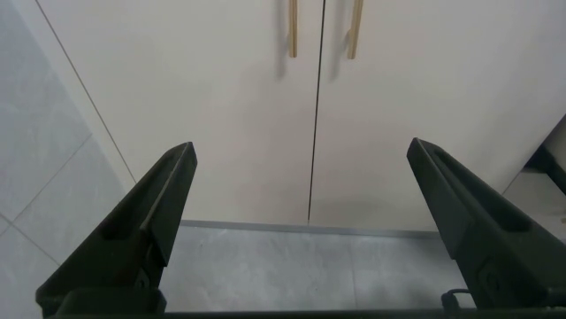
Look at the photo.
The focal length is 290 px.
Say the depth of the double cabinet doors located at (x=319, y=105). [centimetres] Roughly 47.4 cm from the viewpoint.
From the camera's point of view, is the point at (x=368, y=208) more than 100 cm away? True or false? False
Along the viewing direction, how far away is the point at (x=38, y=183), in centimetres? Roughly 44.2 cm.
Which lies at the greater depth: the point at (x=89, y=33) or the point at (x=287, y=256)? That would be the point at (x=287, y=256).
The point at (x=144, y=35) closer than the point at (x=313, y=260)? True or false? True
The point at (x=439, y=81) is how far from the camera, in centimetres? That's 43.4 cm.
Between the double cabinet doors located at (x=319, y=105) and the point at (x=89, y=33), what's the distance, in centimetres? Somewhere around 36.2 cm.
